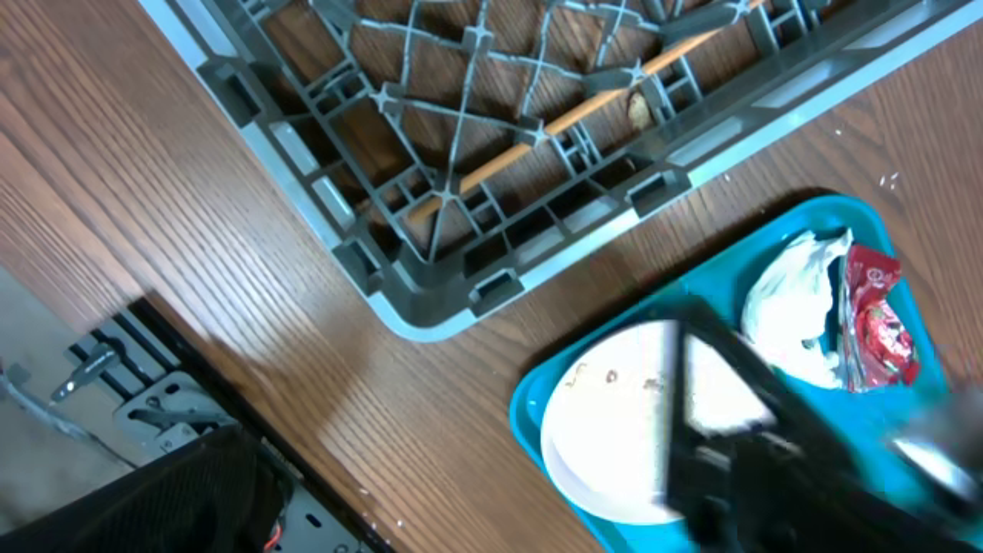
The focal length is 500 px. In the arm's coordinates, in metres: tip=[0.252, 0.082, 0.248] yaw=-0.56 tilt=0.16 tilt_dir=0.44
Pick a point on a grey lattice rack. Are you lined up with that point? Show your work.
Grey lattice rack: pixel (432, 289)
Spot straight below the gripper: (460, 209)
Offset right in the picture ≈ -0.018 m
Offset up in the picture ≈ -0.039 m
Picture right, in the arm's axes = (cos(yaw), sin(yaw)) = (cos(-0.56), sin(-0.56)) = (0.847, -0.531)
Picture up, in the arm's axes = (-sin(yaw), cos(yaw)) = (0.531, 0.847)
Move = offset right × picture right + offset up × picture up = -0.018 × (0.847, -0.531) + (-0.039) × (0.531, 0.847) = (-0.036, -0.023) m
Target = tip + move = (0.252, 0.082) + (-0.036, -0.023) = (0.216, 0.059) m
Distance to move = √((-0.036)² + (-0.023)²) = 0.043 m
Lined up (within 0.02 m)? 0.043 ≥ 0.02, so no
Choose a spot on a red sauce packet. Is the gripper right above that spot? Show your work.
Red sauce packet: pixel (879, 358)
Spot straight below the gripper: (460, 209)
Offset right in the picture ≈ 0.316 m
Offset up in the picture ≈ -0.115 m
Picture right, in the arm's axes = (cos(yaw), sin(yaw)) = (cos(-0.56), sin(-0.56)) = (0.847, -0.531)
Picture up, in the arm's axes = (-sin(yaw), cos(yaw)) = (0.531, 0.847)
Move = offset right × picture right + offset up × picture up = 0.316 × (0.847, -0.531) + (-0.115) × (0.531, 0.847) = (0.207, -0.265) m
Target = tip + move = (0.252, 0.082) + (0.207, -0.265) = (0.459, -0.183) m
Distance to move = √(0.207² + (-0.265)²) = 0.336 m
Lined up (within 0.02 m)? 0.336 ≥ 0.02, so no
